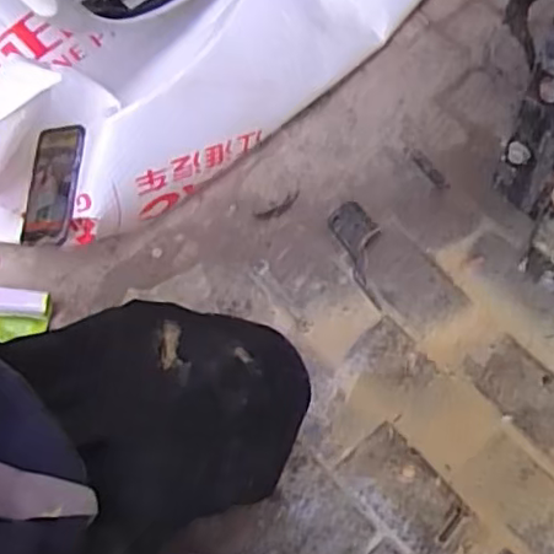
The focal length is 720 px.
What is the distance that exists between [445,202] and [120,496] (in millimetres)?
665

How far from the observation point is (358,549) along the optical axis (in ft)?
2.793

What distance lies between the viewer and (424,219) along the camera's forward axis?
40.35 inches

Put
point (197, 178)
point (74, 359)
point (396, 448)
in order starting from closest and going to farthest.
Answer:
point (74, 359), point (396, 448), point (197, 178)

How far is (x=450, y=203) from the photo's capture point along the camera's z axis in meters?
1.039

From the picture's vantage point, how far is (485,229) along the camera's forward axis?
1014 millimetres

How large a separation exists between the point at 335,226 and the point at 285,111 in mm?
182

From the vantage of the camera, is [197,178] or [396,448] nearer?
[396,448]

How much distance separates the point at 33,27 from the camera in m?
1.068

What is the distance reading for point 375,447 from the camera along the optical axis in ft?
2.944

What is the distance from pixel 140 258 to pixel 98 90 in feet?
0.776

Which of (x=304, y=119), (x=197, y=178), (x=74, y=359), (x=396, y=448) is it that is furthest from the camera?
(x=304, y=119)

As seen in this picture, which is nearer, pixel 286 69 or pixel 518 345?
pixel 518 345

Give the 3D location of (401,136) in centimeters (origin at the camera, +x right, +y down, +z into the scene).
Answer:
(18.9, -21.3, 109.6)

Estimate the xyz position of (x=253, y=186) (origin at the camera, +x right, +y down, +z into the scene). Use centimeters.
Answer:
(-3.4, -13.3, 105.8)

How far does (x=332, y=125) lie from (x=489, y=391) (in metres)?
0.465

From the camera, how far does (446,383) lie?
0.923m

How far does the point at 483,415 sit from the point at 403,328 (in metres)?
0.150

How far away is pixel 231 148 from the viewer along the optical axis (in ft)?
3.356

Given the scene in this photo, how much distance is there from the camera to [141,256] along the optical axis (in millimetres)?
1028

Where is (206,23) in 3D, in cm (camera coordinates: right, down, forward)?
(-10.2, -37.1, 106.2)

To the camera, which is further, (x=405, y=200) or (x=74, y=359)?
(x=405, y=200)

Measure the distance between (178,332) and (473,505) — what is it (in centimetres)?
44.2
